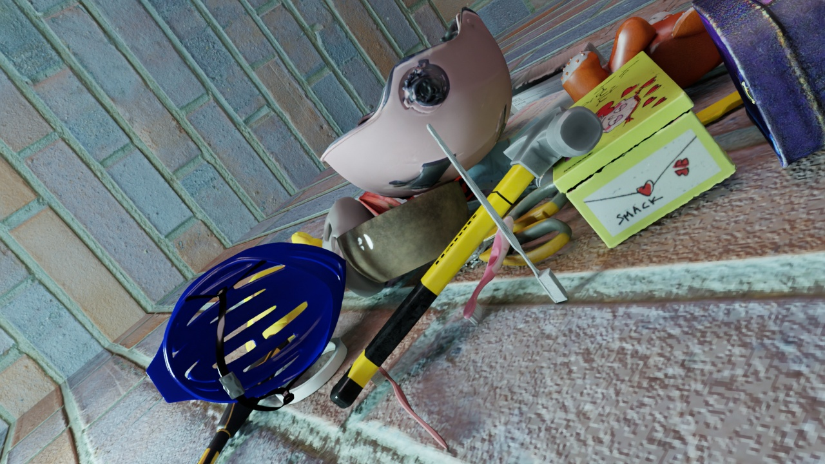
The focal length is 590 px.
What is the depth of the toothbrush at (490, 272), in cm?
56.7
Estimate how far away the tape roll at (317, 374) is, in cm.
67.0
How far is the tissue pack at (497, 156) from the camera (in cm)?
80.3
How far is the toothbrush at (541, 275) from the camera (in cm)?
43.9
